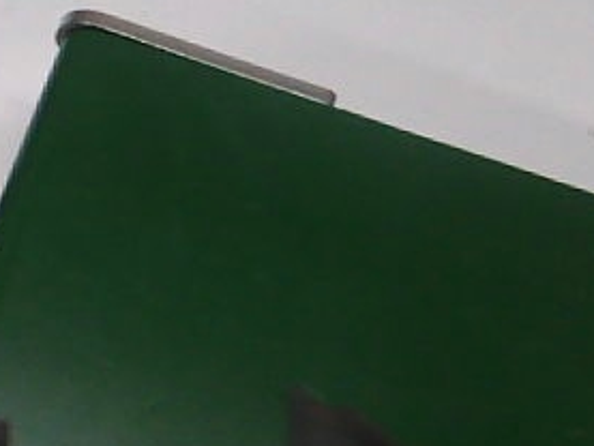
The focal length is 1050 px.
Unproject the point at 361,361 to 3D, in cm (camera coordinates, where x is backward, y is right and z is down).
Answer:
(-27.7, 1.6, 3.6)

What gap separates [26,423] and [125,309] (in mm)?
38

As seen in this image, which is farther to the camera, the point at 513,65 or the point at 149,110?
the point at 513,65

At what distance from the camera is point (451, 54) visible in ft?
1.330

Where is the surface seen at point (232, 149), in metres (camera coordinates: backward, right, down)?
(-0.289, -0.018, -0.020)

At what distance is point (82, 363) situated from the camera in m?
0.256

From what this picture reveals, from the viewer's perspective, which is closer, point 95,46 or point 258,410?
point 258,410

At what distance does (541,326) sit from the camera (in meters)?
0.293

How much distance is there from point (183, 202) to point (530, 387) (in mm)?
102

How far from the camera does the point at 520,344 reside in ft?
0.952

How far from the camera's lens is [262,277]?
0.912ft

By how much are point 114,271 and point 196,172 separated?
0.037m

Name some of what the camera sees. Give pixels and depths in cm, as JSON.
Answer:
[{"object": "green belt", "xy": [421, 369], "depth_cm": 28.0}]

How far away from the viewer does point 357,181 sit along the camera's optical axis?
0.296 m

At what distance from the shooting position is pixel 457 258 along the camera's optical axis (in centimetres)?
29.5

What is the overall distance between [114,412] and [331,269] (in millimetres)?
70

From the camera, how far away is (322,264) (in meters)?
0.284
